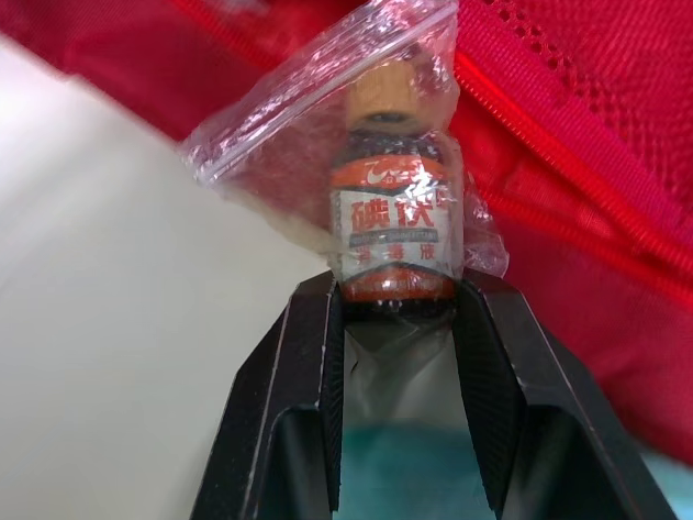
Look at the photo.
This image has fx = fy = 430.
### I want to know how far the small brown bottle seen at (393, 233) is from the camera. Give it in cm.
8.0

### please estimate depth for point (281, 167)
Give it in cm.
9.0

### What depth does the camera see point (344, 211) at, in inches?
3.3

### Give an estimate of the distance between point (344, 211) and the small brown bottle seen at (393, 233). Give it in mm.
11

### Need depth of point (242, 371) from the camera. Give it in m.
0.065

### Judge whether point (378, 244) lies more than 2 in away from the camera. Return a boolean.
true

